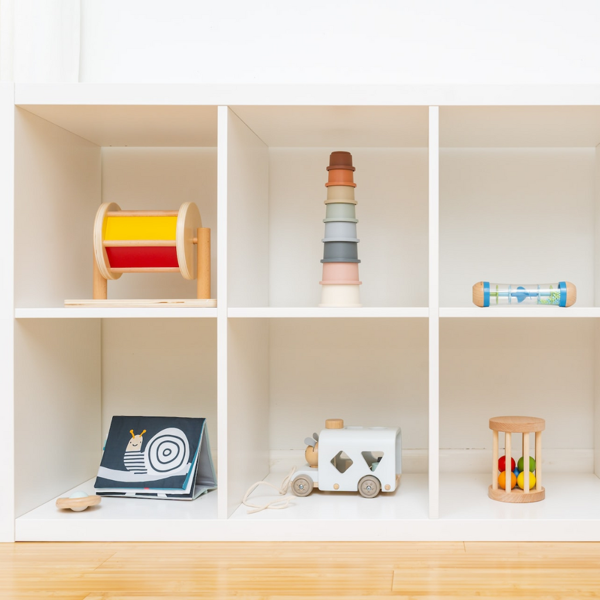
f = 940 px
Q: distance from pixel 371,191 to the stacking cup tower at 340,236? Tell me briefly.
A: Roughly 0.7 ft.
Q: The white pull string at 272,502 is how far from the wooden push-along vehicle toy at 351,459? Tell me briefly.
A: 0.5 ft
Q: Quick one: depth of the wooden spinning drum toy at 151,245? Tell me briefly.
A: It's about 5.0 ft away.
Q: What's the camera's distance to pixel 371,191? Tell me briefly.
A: About 5.8 ft.
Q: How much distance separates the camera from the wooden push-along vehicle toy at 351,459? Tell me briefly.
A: It's roughly 5.2 ft from the lens.
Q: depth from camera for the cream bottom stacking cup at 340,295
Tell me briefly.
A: Around 5.2 ft.
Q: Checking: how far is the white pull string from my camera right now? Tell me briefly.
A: Depth: 5.0 ft.
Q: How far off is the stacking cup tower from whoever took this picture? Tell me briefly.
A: 5.2 ft.
